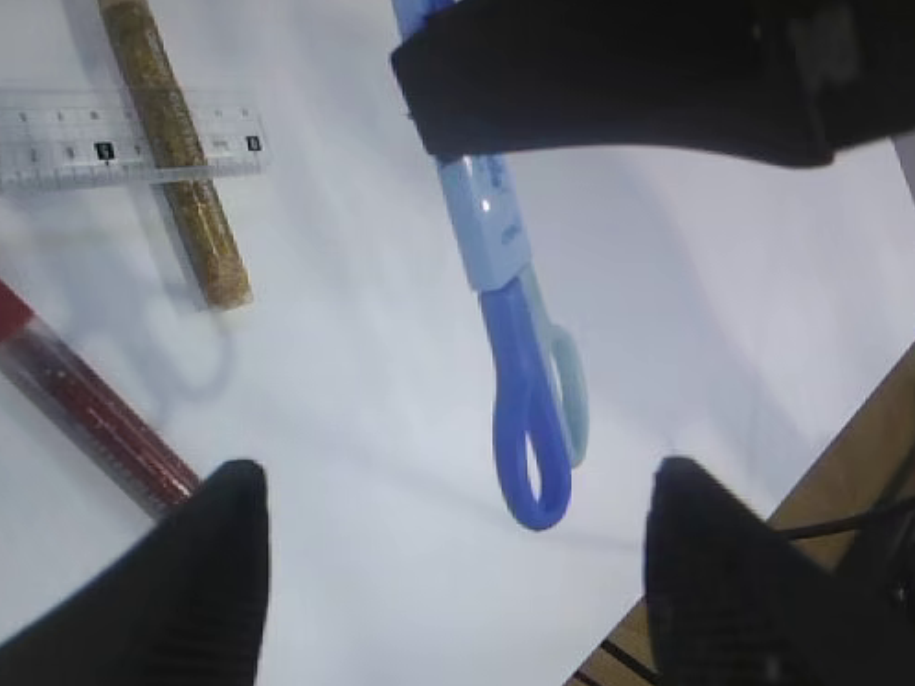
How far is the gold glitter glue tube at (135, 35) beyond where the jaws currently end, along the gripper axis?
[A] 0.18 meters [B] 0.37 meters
A
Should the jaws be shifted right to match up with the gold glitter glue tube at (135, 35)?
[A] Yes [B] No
B
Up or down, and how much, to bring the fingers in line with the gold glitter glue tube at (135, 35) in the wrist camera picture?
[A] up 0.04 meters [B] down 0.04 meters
A
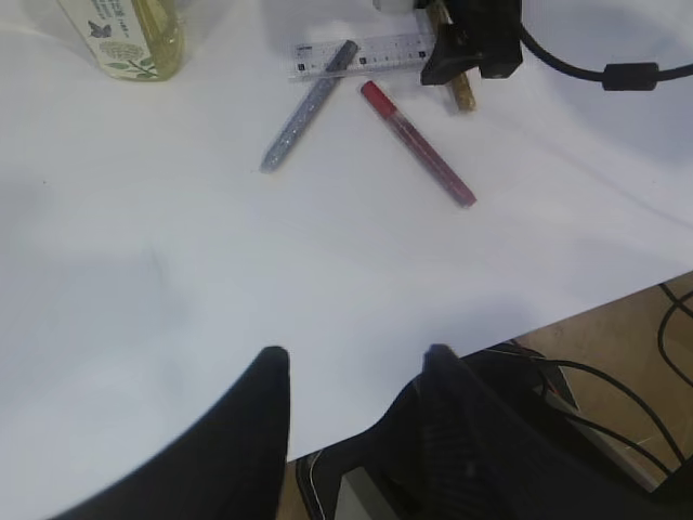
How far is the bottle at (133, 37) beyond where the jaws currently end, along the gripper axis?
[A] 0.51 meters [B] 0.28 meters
B
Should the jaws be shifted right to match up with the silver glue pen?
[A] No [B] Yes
A
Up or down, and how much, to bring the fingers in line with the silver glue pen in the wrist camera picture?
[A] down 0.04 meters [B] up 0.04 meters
B
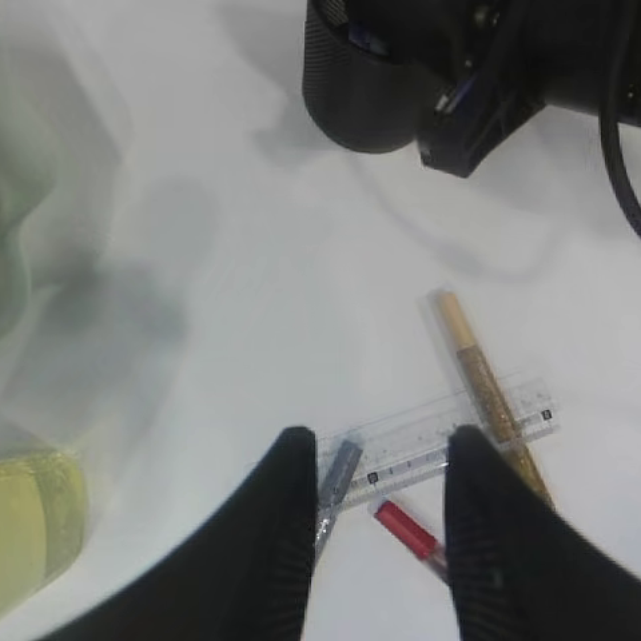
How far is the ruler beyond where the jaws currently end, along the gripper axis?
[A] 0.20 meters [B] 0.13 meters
A
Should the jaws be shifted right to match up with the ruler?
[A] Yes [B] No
A
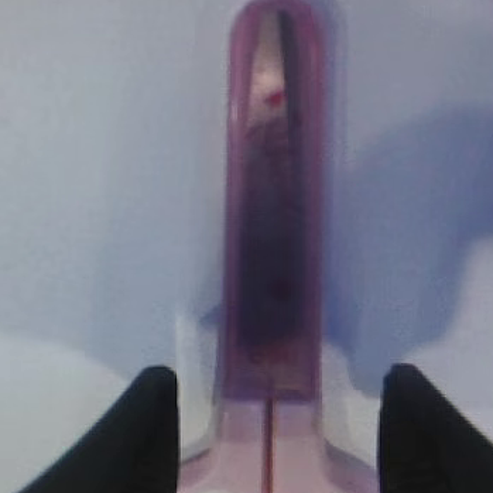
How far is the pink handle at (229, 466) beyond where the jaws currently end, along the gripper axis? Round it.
0.01 meters
